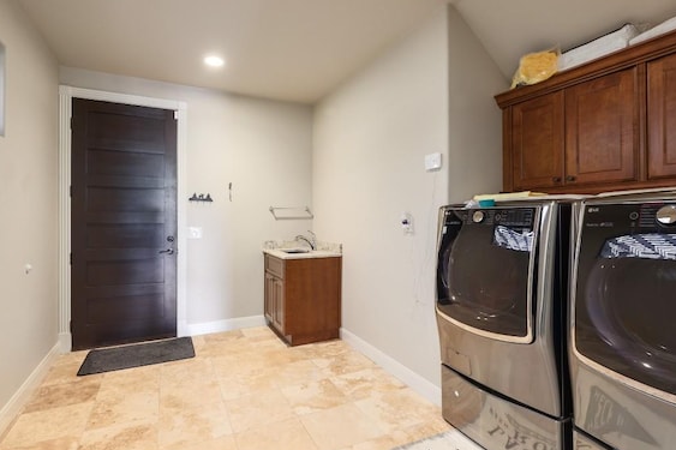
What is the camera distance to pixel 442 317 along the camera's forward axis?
6.68 feet

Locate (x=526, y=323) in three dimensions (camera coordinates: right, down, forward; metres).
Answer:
(0.81, 0.42, 1.58)

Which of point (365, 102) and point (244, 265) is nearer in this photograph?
point (365, 102)

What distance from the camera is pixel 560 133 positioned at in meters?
2.13

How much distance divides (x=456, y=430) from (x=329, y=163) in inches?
105

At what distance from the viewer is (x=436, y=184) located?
2385 millimetres

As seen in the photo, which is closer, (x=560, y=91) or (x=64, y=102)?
(x=560, y=91)

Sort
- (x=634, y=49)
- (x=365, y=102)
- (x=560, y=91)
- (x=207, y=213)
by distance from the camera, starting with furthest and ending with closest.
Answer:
(x=207, y=213) → (x=365, y=102) → (x=560, y=91) → (x=634, y=49)

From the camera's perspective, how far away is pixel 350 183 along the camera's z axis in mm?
3479

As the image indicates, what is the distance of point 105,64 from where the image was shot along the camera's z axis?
3.15m

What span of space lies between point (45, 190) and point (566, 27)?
3842mm

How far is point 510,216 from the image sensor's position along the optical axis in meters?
1.71

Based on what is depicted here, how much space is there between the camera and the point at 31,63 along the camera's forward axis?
253 centimetres

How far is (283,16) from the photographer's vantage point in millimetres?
2402

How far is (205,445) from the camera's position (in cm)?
197

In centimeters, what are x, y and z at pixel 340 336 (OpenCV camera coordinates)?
(2, 111, 365)

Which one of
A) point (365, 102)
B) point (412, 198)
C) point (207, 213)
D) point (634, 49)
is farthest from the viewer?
point (207, 213)

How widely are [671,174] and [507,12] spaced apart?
1.29 meters

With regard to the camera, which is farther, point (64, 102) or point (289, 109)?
point (289, 109)

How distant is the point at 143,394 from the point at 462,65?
3087 millimetres

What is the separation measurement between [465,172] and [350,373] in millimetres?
1744

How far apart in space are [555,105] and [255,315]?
11.0 ft

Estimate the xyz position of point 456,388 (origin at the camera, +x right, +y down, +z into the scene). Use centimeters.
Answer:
(65, 90, 203)
